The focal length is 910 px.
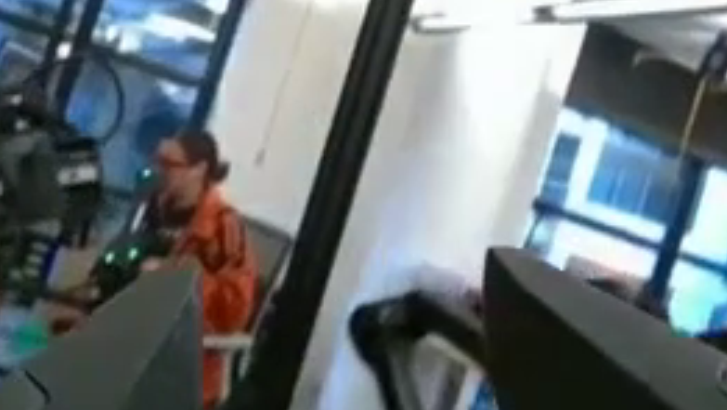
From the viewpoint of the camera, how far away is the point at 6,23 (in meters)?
4.273

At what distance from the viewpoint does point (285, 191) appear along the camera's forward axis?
4930 mm

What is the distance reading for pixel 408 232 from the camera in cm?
486.6

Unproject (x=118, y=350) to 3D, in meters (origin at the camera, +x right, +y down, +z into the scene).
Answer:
(-0.021, 0.012, 0.077)

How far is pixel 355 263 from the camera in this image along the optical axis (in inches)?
193.70

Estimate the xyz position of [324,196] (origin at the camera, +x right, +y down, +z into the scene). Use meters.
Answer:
(-0.042, -0.009, 0.913)

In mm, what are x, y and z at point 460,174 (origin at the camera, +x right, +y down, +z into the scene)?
(496, -170, 4871)

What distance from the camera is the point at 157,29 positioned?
185.75 inches

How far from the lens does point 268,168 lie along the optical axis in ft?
16.080

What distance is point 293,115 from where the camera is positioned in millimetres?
4944

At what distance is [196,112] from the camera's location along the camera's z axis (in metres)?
4.801

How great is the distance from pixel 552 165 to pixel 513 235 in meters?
0.500

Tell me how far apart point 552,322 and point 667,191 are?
216.00 inches

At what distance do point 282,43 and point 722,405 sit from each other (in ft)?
16.285

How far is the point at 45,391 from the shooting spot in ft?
0.225
